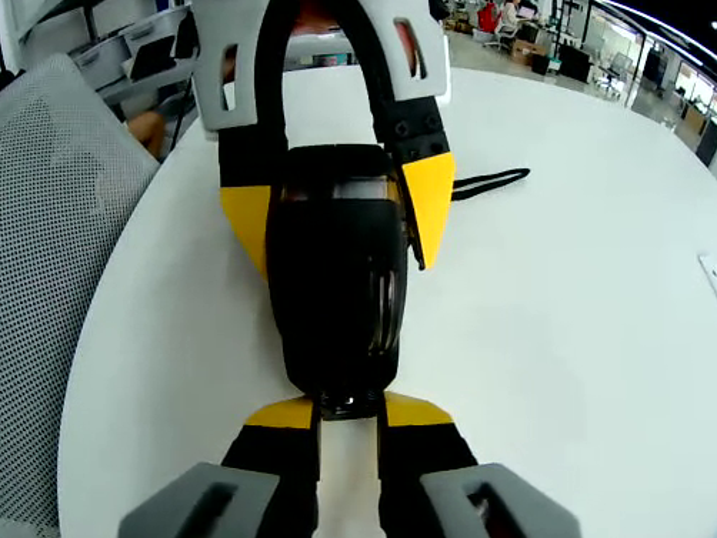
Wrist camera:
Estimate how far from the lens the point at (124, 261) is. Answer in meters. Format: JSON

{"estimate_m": 0.174}

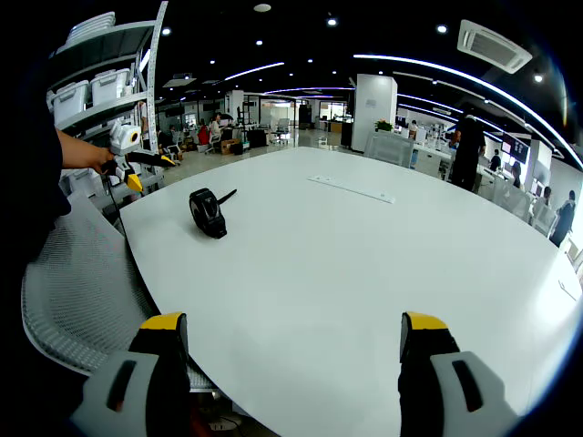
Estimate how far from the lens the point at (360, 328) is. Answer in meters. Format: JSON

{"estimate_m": 0.210}

